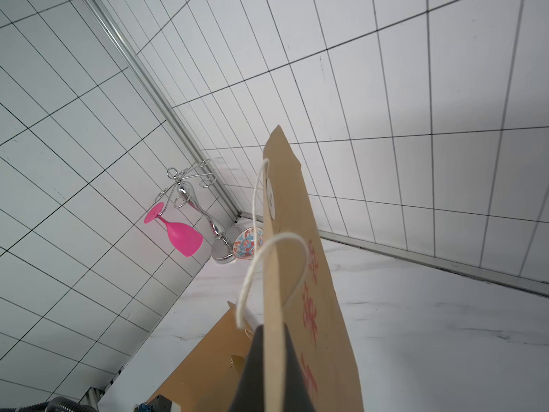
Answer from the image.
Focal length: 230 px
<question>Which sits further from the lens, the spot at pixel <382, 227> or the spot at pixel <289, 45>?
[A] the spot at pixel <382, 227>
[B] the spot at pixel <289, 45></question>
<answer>A</answer>
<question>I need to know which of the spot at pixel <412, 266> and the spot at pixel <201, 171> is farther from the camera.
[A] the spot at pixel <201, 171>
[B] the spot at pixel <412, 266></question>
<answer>A</answer>
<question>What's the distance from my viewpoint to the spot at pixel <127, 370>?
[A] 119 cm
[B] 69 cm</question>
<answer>B</answer>
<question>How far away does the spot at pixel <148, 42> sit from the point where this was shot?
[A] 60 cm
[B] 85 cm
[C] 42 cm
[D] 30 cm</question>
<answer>A</answer>
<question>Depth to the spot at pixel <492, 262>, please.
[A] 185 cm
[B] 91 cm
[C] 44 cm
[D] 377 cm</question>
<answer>C</answer>
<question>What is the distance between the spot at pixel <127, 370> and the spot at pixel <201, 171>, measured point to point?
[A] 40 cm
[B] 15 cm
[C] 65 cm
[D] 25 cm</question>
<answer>C</answer>
